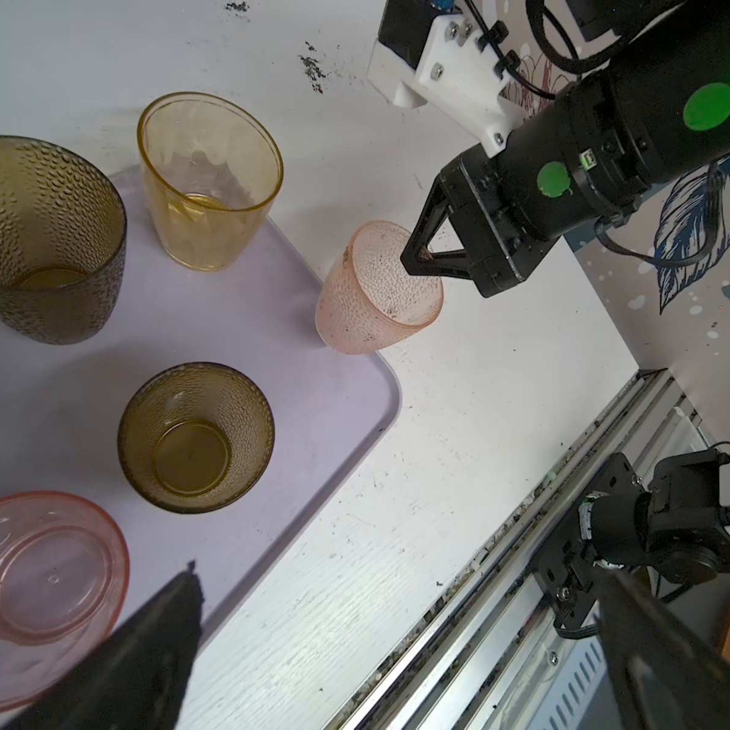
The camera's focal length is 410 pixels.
> To bring the amber tumbler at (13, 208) into line with the stationary gripper, toward which side of the picture should it be moved?
1) right
2) left
1) right
> In this photo, which way must the tray at (33, 437) travel vertically to reach the amber tumbler: up or down?
1) down
2) up
2) up
> Is it true that advancing the gripper 6 centimeters would make its fingertips undershoot the tray at (33, 437)?
1) Yes
2) No
1) Yes
> Is the end effector positioned to the left of the tray at (33, 437)?
1) Yes
2) No
2) No
